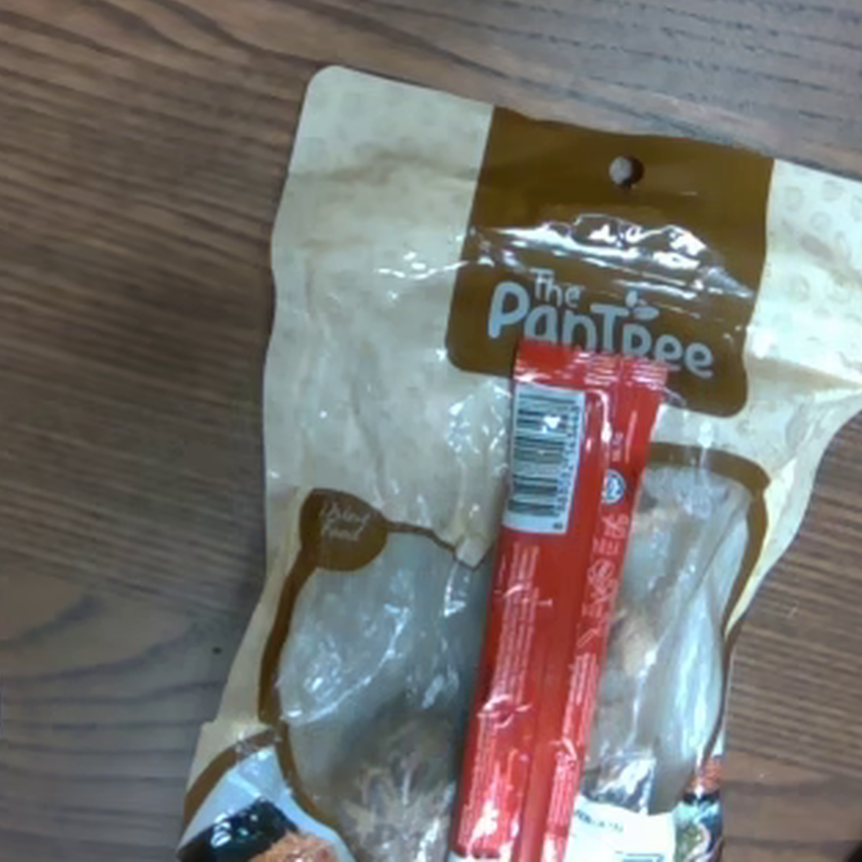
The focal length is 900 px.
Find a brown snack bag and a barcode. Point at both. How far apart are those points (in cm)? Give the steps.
Brown snack bag: pixel (487, 226), depth: about 20.2 cm
Barcode: pixel (547, 407), depth: about 19.6 cm
Gap in the image plane: about 4.3 cm
Depth gap = 20.2 - 19.6 = 0.6 cm
Total distance = sqrt(gap in the image plane^2 + depth gap^2) = sqrt(4.3^2 + 0.6^2) = 4.3 cm
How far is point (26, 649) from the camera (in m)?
0.245
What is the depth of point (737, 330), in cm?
20.6
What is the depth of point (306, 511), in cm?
22.2
